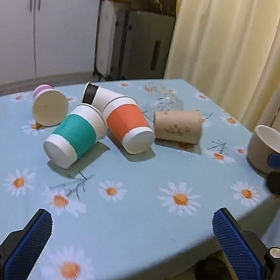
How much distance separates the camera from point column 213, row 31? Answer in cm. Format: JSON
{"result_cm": 102.2}
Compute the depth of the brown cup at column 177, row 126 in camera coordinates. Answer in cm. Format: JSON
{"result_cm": 36.2}
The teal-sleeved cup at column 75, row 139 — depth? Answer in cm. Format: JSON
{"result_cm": 28.3}
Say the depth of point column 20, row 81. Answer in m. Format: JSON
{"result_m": 1.380}
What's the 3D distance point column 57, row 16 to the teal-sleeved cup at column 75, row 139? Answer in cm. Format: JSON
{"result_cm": 142.5}
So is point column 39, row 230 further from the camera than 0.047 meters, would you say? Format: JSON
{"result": true}
